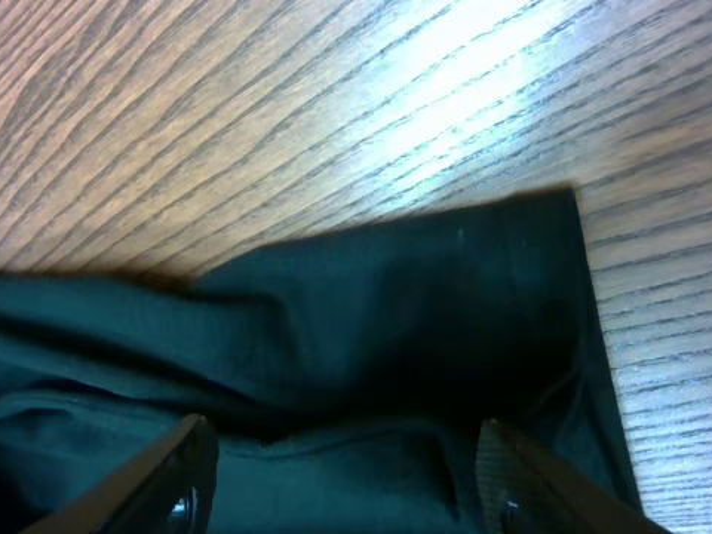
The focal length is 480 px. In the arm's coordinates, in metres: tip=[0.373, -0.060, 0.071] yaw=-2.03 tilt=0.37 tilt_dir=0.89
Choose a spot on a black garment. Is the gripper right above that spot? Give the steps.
Black garment: at (377, 334)
Spot straight below the gripper: (426, 295)
Error right in the picture ≈ -0.017 m
Error up in the picture ≈ -0.018 m
Picture right, in the arm's axes = (cos(yaw), sin(yaw)) = (cos(-2.03), sin(-2.03)) = (-0.443, -0.896)
Picture up, in the arm's axes = (-sin(yaw), cos(yaw)) = (0.896, -0.443)
Move = error right × picture right + error up × picture up = -0.017 × (-0.443, -0.896) + (-0.018) × (0.896, -0.443) = (-0.009, 0.023) m
Target = tip + move = (0.373, -0.060) + (-0.009, 0.023) = (0.364, -0.037) m
Distance to move = √((-0.009)² + 0.023²) = 0.025 m
Lined up (within 0.02 m)? 0.025 ≥ 0.02, so no
